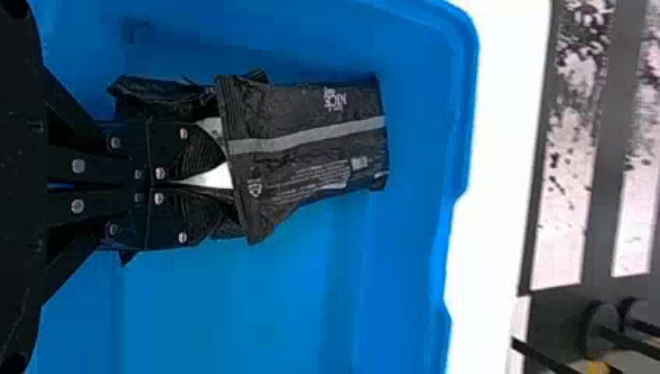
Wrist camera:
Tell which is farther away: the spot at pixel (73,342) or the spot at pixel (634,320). the spot at pixel (634,320)
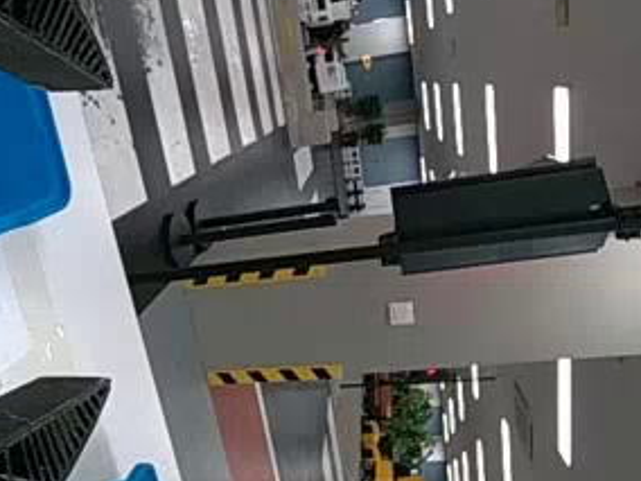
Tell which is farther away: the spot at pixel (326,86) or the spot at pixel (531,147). the spot at pixel (326,86)
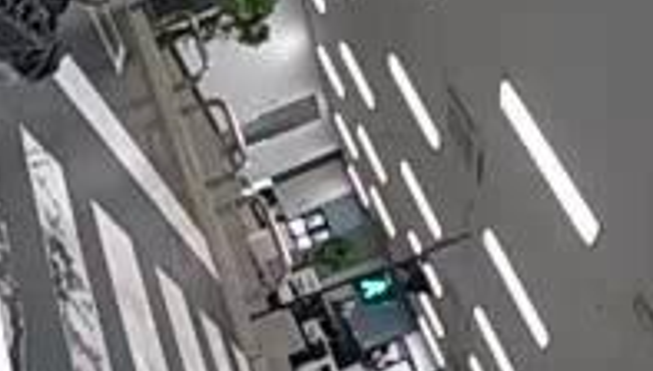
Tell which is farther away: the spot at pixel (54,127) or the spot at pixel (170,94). the spot at pixel (170,94)
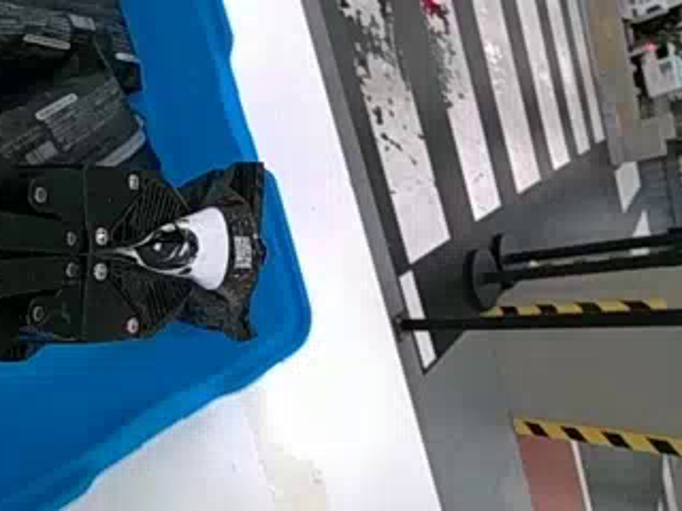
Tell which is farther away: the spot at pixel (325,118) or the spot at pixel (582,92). the spot at pixel (582,92)
